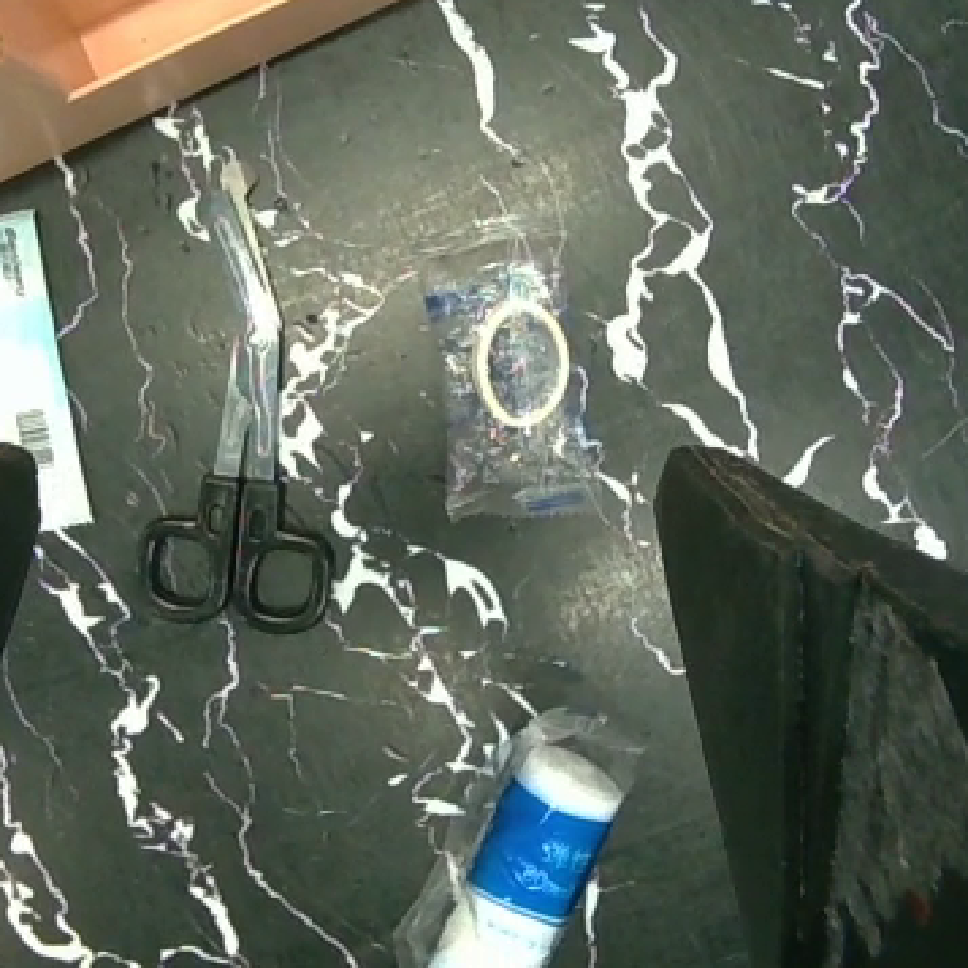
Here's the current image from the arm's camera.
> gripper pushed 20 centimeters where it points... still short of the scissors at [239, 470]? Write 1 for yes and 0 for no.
0
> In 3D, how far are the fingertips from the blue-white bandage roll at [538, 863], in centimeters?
20.7
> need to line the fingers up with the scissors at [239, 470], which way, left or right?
left
